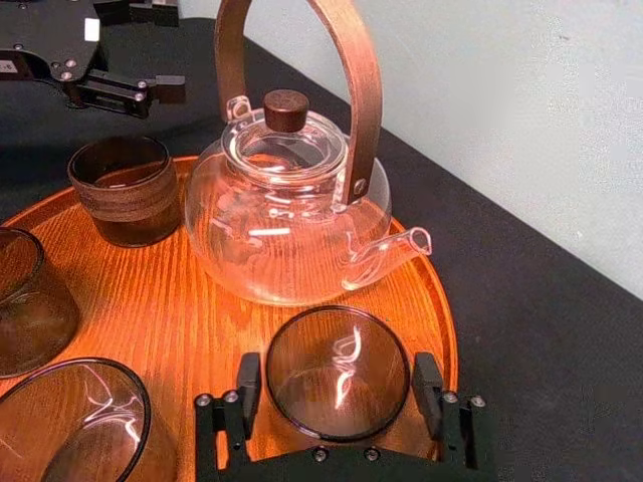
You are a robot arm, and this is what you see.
Estimate depth: the spot at pixel (625, 267). Give it in mm. Digits only.
305

Estimate depth: the spot at pixel (577, 248). Give it in mm. Digits only.
331

Estimate depth: the spot at pixel (430, 225). Give it in mm. Digits only.
347

Estimate depth: the spot at pixel (64, 174). Give it in mm. Digits only.
367

Estimate depth: the spot at pixel (577, 424). Give it in mm. Digits only.
230

Estimate depth: the spot at pixel (283, 69). Give it in mm. Digits only.
570

